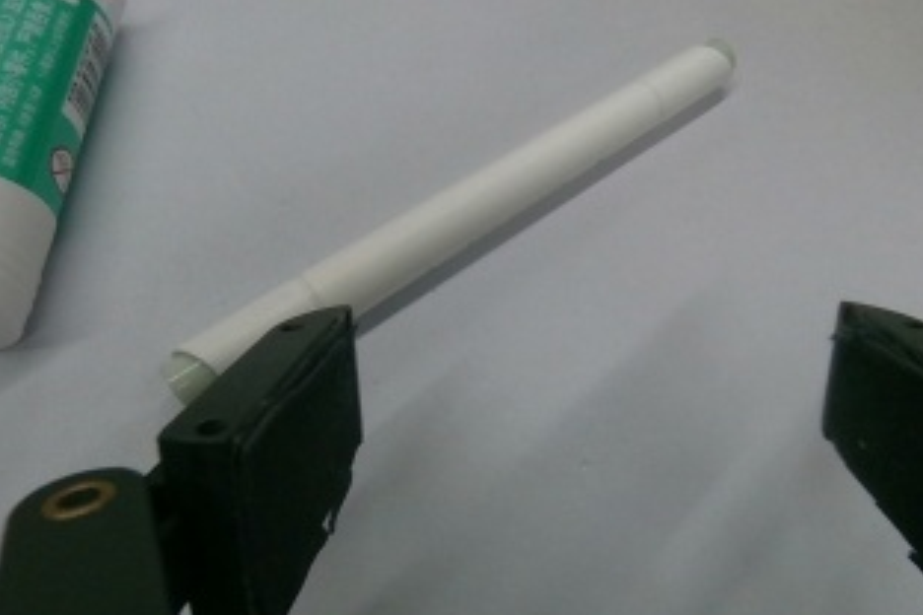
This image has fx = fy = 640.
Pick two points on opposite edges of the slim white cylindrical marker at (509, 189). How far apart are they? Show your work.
Physical span: about 14.5 cm
Edge pixels: (173, 386), (733, 59)
Span in pixels = sqrt((733 - 173)^2 + (386 - 59)^2) = 648 px
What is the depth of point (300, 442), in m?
0.071
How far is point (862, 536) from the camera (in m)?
0.114
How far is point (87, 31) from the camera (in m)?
0.144
